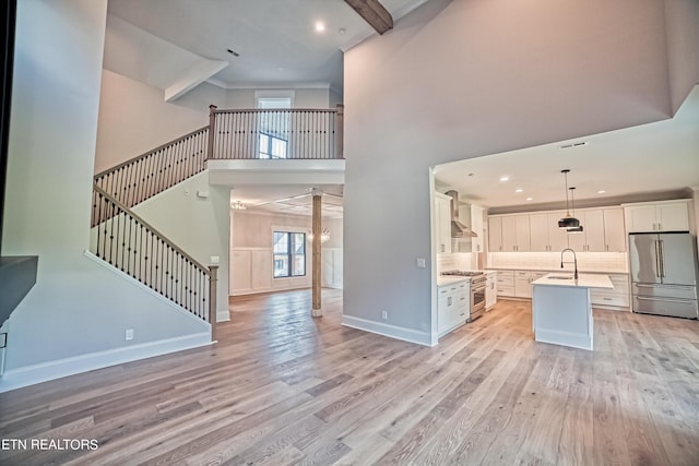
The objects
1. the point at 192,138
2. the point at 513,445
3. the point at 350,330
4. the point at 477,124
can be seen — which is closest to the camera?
the point at 513,445

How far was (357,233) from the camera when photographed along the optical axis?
539cm

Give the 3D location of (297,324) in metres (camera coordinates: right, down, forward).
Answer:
(-0.98, 1.74, 5.65)

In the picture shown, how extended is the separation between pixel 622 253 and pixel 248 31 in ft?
31.3

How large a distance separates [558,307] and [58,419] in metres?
5.97

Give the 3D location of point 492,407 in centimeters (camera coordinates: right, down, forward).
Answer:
(129, 158, 269)

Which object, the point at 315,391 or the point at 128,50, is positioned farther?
the point at 128,50

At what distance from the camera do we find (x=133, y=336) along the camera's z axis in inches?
151

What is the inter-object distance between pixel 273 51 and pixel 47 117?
4.20 m

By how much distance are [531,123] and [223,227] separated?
5.61 meters

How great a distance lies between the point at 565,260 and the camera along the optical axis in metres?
7.75

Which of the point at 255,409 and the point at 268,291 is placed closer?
the point at 255,409

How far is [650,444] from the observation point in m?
2.16

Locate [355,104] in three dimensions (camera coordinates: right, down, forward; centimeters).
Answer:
(11, -244, 563)

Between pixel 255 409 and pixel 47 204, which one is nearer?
pixel 255 409

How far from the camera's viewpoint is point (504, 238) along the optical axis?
8500 millimetres

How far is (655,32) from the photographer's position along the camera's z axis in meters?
2.88

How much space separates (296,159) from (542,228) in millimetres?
6608

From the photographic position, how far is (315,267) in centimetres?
645

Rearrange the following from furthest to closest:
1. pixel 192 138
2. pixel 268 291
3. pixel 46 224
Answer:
pixel 268 291, pixel 192 138, pixel 46 224

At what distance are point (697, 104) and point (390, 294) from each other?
3.91 meters

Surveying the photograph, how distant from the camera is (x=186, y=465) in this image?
1.95m

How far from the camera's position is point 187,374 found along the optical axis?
3.38 m
